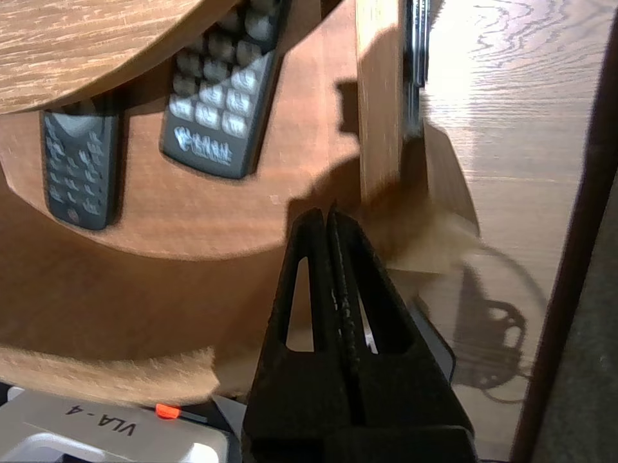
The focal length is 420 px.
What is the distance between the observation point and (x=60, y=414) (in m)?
0.298

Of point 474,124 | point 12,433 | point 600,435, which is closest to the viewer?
point 12,433

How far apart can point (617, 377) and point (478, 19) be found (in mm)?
453

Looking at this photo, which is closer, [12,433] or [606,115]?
[12,433]

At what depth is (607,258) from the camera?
0.492 metres

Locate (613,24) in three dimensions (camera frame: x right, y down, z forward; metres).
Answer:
(0.368, -0.252, 0.526)

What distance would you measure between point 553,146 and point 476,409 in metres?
0.472

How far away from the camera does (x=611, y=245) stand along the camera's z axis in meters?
0.485

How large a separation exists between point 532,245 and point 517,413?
1.035 feet

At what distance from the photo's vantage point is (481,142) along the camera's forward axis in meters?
0.607

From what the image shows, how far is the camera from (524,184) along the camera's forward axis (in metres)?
0.614

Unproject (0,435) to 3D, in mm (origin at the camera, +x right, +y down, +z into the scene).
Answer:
(-215, 143, 270)

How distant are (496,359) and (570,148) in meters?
0.359

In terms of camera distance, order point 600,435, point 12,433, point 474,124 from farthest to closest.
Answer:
point 474,124, point 600,435, point 12,433

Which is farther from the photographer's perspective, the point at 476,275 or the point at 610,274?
the point at 476,275

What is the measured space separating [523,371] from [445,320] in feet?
0.498

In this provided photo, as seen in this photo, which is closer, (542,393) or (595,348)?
(595,348)

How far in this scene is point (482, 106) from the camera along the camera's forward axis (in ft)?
1.936

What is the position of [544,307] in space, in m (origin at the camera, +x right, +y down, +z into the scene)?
(0.365, 0.119, 0.668)

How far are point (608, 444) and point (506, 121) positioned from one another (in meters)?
0.402

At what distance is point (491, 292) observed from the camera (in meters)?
0.681

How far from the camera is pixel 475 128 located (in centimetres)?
60.2

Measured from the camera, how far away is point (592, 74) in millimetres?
548
